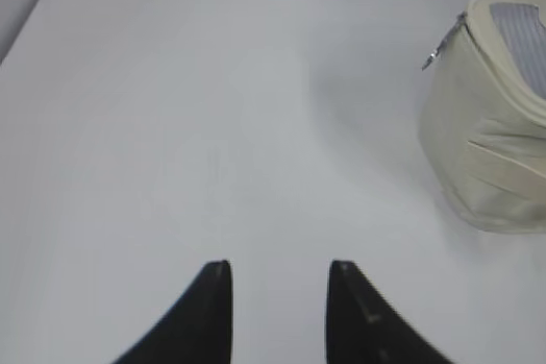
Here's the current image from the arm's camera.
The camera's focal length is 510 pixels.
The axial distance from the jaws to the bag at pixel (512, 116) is 9.5 in.
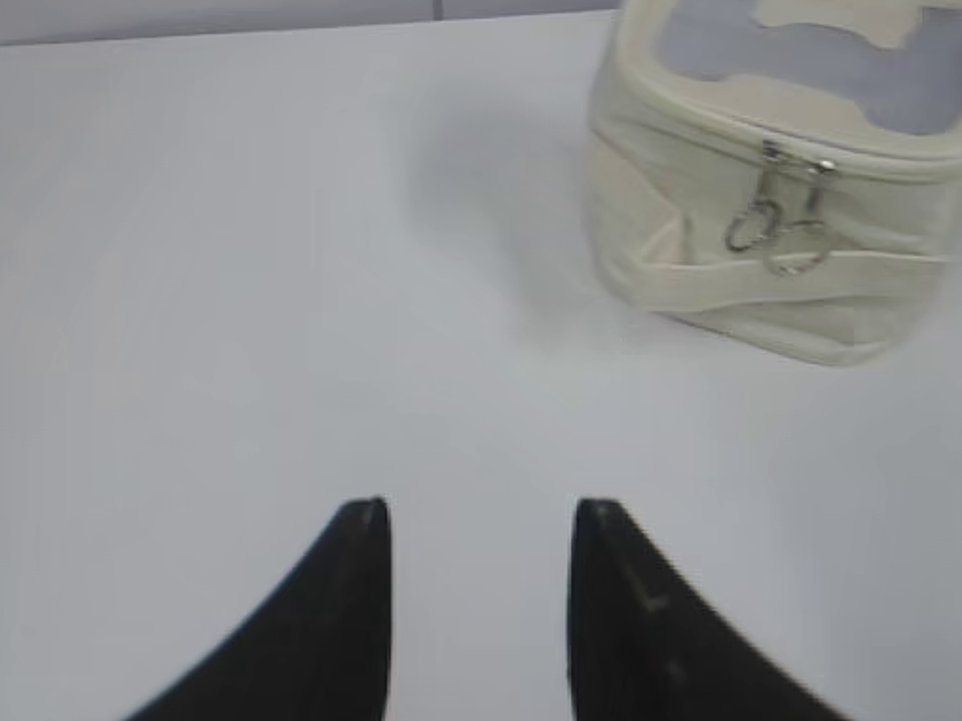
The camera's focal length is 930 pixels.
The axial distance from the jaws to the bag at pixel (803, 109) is 11.7 in.
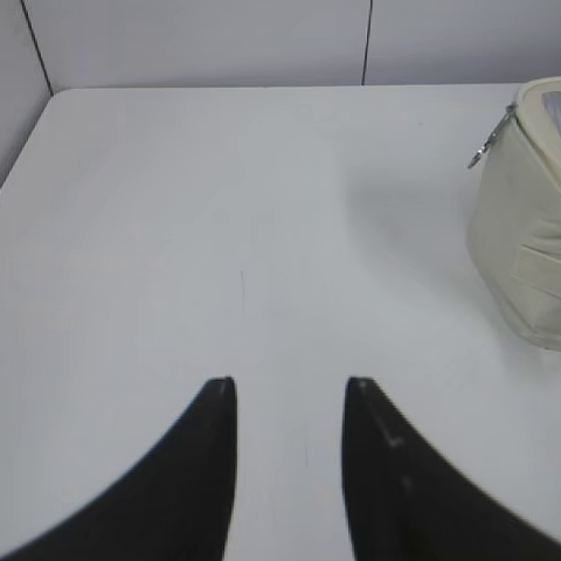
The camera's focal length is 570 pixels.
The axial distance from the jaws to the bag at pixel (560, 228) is 9.9 in.
